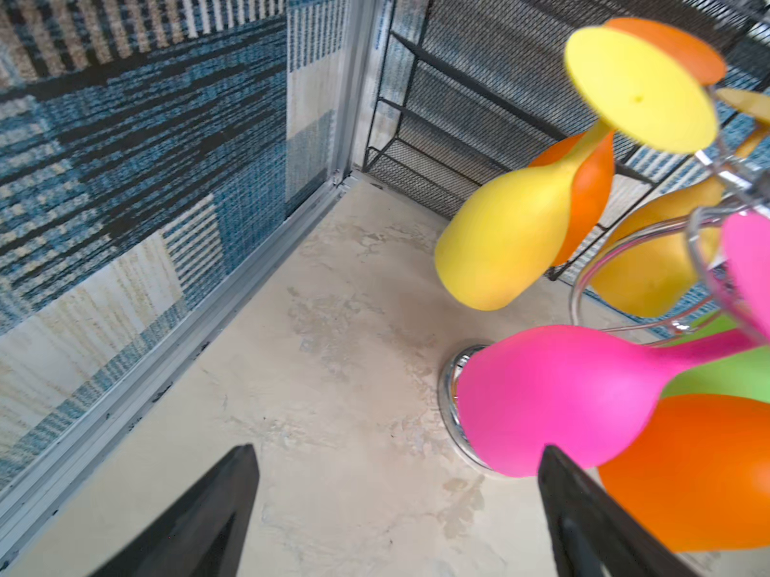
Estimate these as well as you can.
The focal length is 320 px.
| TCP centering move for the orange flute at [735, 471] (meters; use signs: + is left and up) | [-0.176, -0.071] |
